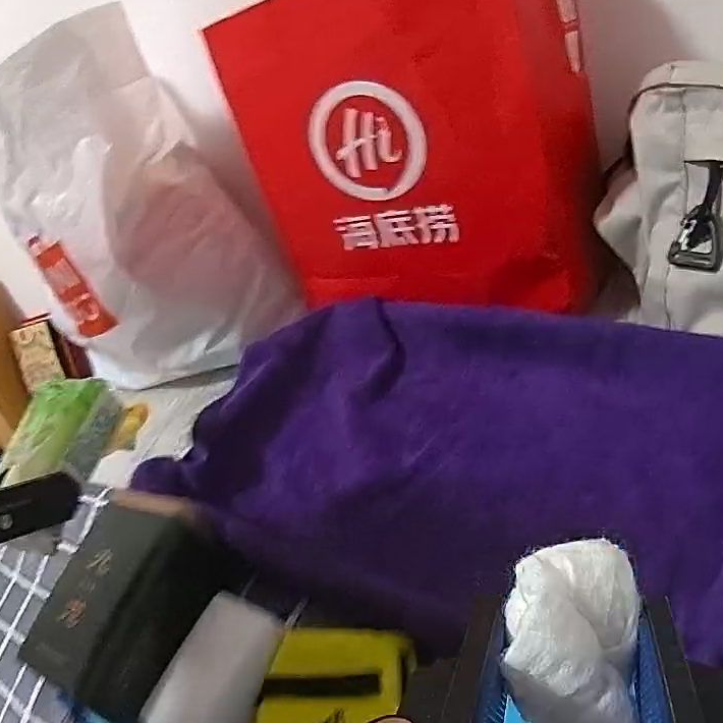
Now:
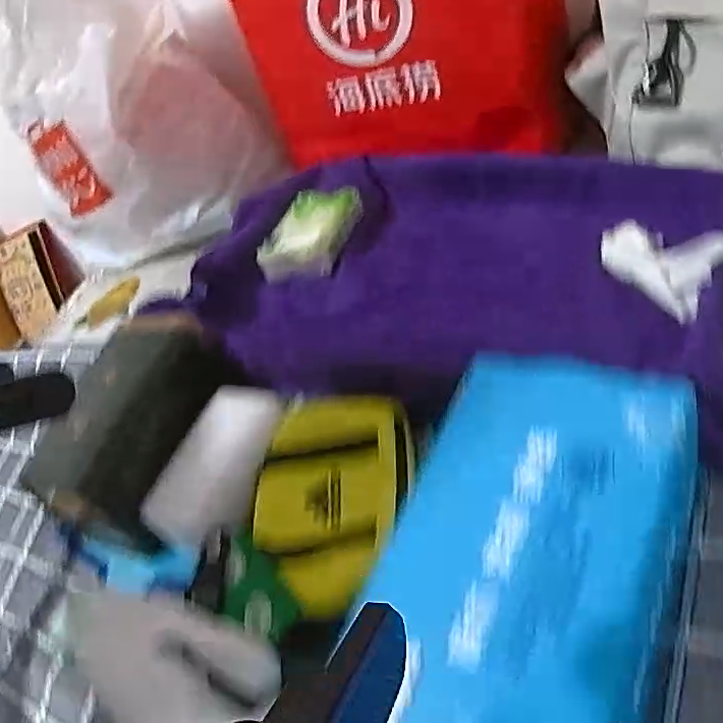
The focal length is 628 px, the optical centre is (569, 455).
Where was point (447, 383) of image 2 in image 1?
[457, 627]
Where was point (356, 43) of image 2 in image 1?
[365, 176]
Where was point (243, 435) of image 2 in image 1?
[241, 655]
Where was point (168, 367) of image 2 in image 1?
[162, 562]
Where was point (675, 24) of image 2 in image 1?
[717, 168]
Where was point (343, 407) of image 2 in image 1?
[346, 633]
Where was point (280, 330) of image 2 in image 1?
[284, 510]
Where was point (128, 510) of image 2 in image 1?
[127, 710]
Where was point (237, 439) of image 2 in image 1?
[235, 658]
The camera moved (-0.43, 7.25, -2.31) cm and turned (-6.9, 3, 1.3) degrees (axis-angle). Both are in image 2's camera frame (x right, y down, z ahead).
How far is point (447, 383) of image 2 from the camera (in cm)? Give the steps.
Same point in image 1: (457, 627)
Lens distortion: too large to triangulate
Depth ≈ 27.1 cm
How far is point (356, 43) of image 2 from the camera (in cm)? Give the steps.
Same point in image 1: (365, 176)
Lens distortion: too large to triangulate
Depth ≈ 36.0 cm
